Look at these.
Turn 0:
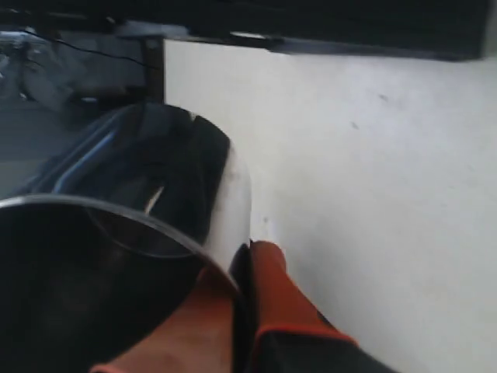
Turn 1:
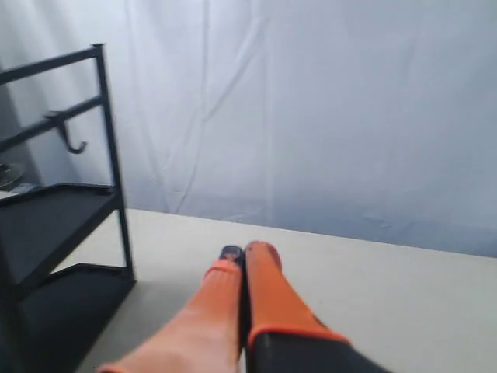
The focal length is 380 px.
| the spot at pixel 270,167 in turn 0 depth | 19 inches. |
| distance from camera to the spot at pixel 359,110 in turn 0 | 13 inches. |
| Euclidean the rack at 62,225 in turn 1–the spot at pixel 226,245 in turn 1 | 13 inches. |
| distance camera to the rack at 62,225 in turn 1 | 19 inches. |
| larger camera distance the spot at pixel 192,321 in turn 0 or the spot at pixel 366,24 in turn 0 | The spot at pixel 366,24 in turn 0. |
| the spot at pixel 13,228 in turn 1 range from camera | 19 inches. |
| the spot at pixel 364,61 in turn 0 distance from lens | 13 inches. |
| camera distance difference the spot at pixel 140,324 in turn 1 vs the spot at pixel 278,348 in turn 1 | 20 inches. |
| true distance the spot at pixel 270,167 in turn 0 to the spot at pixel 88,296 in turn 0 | 14 inches. |
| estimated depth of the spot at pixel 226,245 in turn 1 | 29 inches. |
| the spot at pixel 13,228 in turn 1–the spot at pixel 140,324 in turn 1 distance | 9 inches. |
